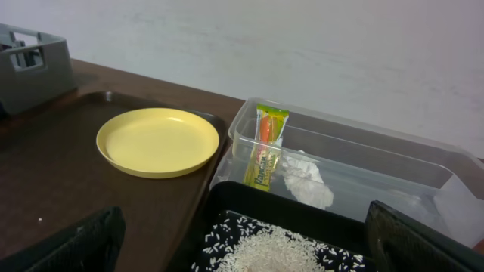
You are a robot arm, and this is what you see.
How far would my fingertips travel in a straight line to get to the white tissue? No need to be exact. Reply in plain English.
From the end effector fingertips to the white tissue it is 251 mm.

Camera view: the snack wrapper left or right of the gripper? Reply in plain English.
The snack wrapper lies to the gripper's right.

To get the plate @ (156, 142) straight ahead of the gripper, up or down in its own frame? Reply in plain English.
In the gripper's frame, the vertical direction toward the plate @ (156, 142) is down.

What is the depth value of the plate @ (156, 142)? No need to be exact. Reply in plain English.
From where the picture was taken, the plate is about 402 mm away.

